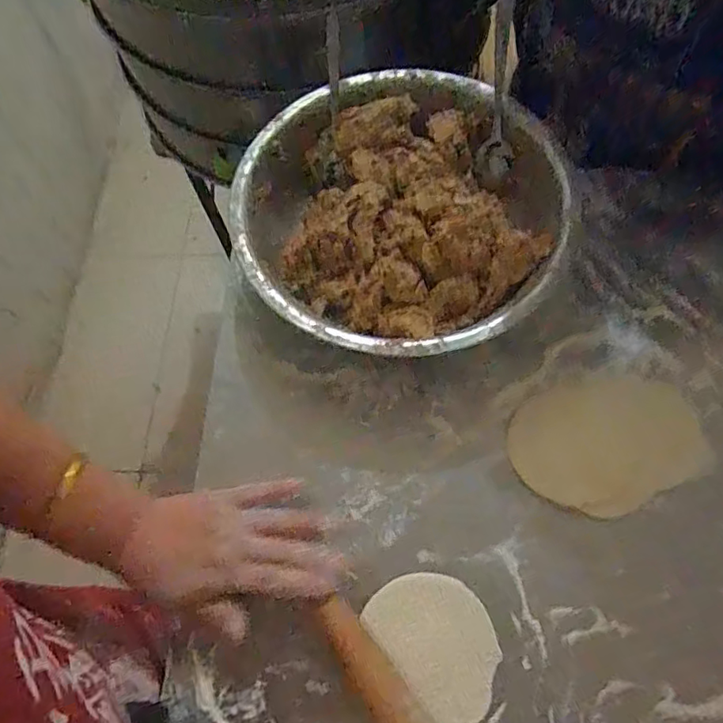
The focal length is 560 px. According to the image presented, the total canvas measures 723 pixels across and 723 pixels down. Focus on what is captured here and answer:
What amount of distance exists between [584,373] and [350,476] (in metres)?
0.224

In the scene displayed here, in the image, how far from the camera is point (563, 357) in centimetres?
50.1

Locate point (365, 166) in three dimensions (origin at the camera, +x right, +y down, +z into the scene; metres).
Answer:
(0.004, -0.181, 0.521)

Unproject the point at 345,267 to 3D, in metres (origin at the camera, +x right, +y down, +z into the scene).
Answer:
(-0.014, -0.082, 0.495)

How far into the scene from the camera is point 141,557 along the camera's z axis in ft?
1.273

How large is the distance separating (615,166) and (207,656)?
0.568 meters

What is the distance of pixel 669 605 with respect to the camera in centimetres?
42.7

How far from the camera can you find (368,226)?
19.32 inches

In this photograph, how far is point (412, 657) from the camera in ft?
1.345

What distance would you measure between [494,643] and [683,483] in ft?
0.656

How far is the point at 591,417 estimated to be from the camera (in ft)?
1.584

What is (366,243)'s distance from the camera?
1.605ft

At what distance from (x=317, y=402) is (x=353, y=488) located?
8.5cm

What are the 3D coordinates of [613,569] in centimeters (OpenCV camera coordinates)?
(19.6, 16.2, 43.7)

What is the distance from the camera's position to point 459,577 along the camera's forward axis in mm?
434

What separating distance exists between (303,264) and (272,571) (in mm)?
254

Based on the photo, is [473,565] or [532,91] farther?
[532,91]

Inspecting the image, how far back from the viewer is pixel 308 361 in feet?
1.675

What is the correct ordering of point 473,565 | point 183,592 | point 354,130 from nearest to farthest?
point 183,592 < point 473,565 < point 354,130

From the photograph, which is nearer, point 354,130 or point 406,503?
point 406,503

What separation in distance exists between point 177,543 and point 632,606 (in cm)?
34.1

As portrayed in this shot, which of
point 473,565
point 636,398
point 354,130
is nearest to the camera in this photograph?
point 473,565
